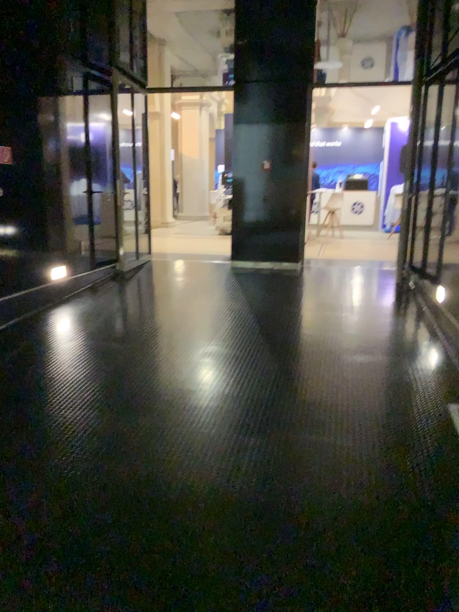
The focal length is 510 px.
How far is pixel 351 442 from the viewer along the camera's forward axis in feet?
9.38

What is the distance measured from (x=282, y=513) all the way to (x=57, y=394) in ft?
6.02

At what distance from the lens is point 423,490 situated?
244 centimetres

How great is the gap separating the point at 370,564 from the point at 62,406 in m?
2.12

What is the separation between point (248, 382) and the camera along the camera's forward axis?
3688 mm

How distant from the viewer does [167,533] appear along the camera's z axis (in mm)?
2168

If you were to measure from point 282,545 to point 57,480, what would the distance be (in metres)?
1.15

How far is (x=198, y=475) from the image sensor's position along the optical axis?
2.56 m

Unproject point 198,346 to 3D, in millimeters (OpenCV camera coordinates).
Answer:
(-255, 401, 4312)

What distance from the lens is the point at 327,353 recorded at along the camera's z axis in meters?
3.92

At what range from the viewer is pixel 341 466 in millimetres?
2672

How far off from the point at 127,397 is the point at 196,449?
0.89 metres

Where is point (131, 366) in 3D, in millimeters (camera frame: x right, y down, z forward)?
(-754, 516, 3961)

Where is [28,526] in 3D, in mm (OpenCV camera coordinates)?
(-864, 980, 2205)

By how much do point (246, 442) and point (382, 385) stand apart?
3.59 feet

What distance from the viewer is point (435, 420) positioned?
118 inches

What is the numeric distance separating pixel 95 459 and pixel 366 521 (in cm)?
137

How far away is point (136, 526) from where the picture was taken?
2.23m
